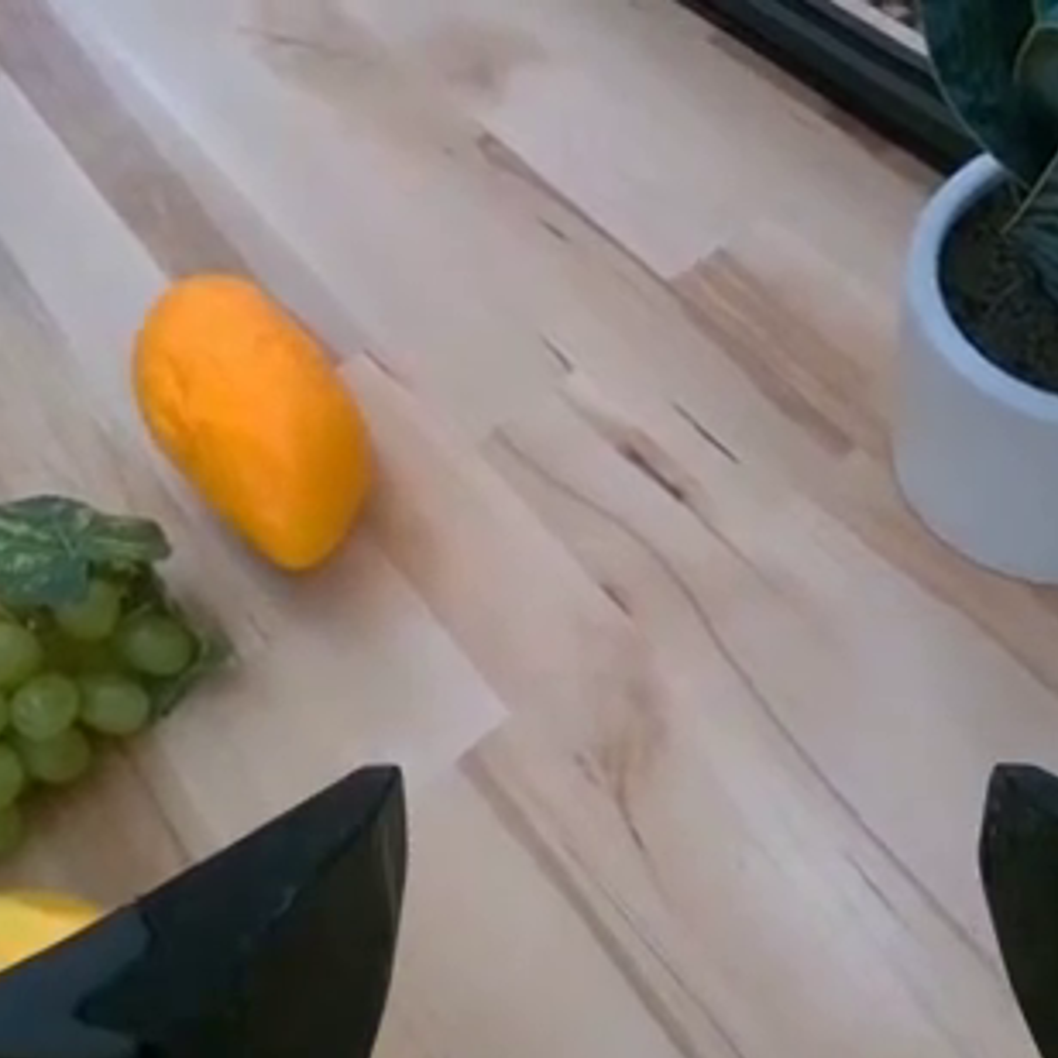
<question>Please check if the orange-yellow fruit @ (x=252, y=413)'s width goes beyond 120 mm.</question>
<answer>no</answer>
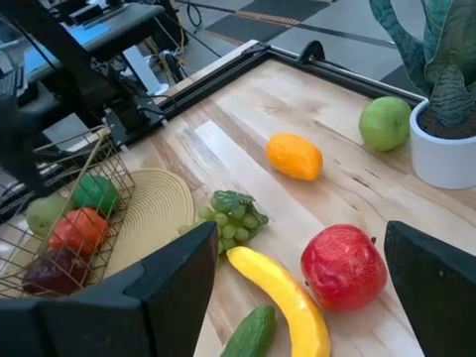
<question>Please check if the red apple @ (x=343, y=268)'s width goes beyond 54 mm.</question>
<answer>yes</answer>
